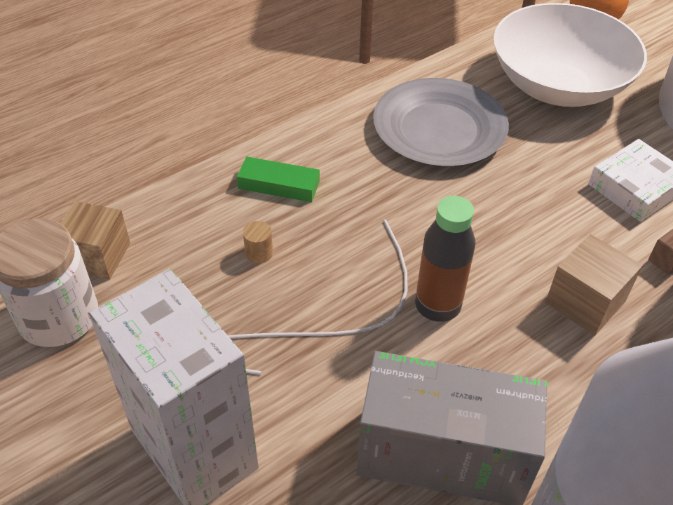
Operator: Need depth of the cylinder at (258, 242) from the camera. Answer in mm. Number only.
Robot: 764
Operator: distance from the surface at (193, 12) to the box at (635, 179), in mm? Number only.
Robot: 1628
Operator: I need the actual distance from the bottle at (446, 260) to the surface at (186, 402), not the on-screen one. Answer in mm. Number only.
Robot: 267
